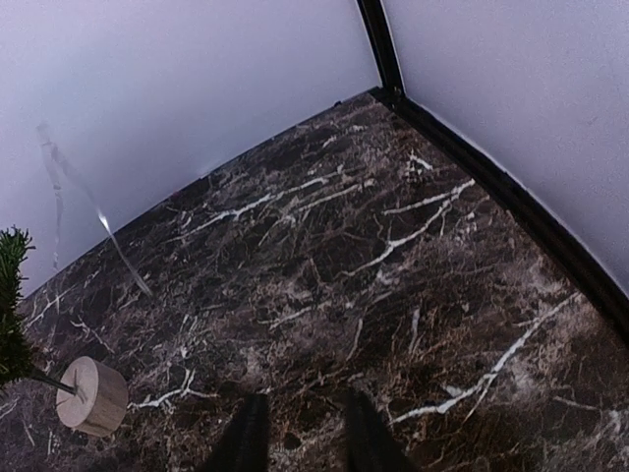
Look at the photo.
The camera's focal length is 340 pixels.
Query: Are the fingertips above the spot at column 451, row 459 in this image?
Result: yes
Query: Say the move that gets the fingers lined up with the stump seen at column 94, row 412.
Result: left 23.8 centimetres; down 21.7 centimetres
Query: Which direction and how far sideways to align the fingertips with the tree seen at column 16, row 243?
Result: left 27.0 centimetres
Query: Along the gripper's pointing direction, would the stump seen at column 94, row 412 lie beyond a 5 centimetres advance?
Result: yes
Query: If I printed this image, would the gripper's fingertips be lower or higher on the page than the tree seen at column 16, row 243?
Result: lower
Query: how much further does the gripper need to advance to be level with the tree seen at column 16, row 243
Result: around 14.4 centimetres
